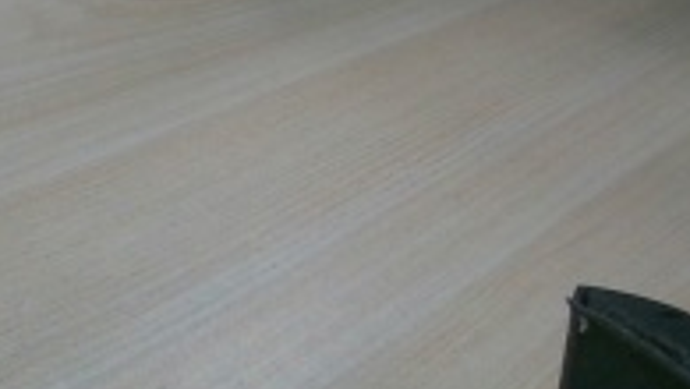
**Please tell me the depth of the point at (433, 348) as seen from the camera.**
Its depth is about 17.4 centimetres.

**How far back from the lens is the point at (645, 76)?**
That's 29.8 centimetres.

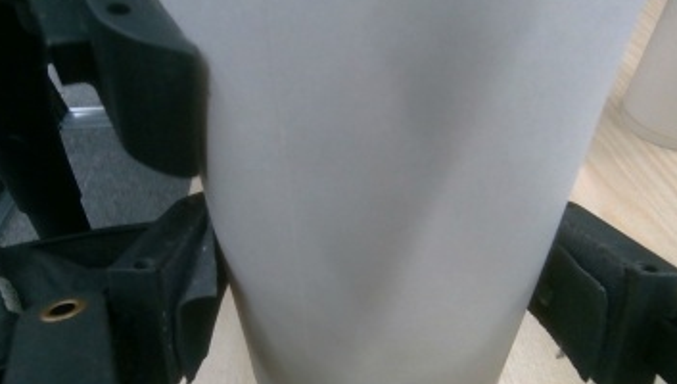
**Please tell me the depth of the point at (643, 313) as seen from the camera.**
Its depth is about 6.7 centimetres.

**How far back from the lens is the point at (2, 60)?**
That's 31.0 centimetres.

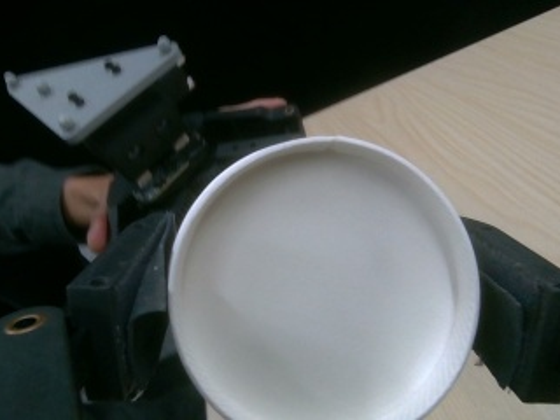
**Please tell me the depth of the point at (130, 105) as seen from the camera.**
Its depth is about 16.2 centimetres.

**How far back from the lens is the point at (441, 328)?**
That's 8.0 centimetres.

